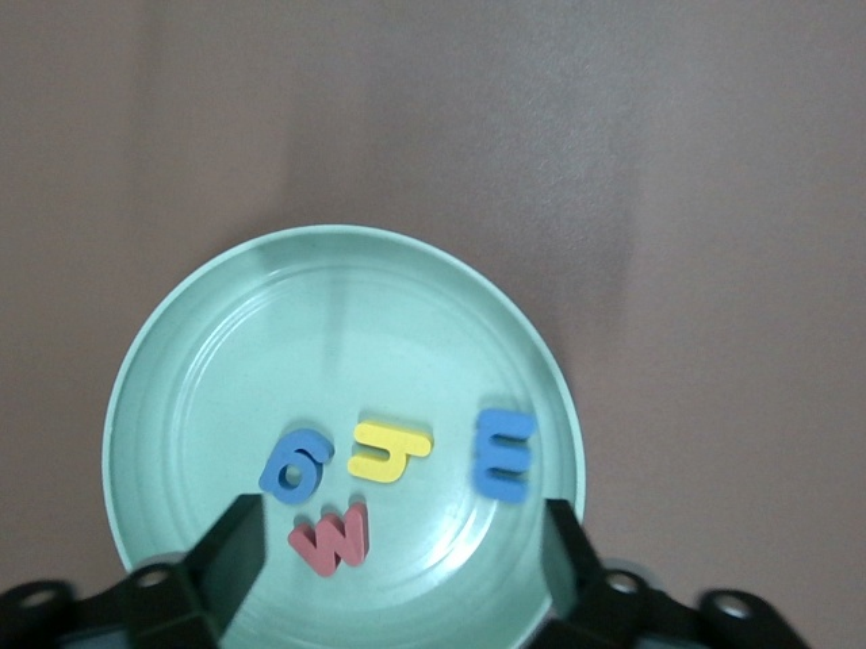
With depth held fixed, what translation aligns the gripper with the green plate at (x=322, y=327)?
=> 0.040 m left, 0.057 m up.
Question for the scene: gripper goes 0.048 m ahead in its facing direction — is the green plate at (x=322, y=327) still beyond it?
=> Yes.
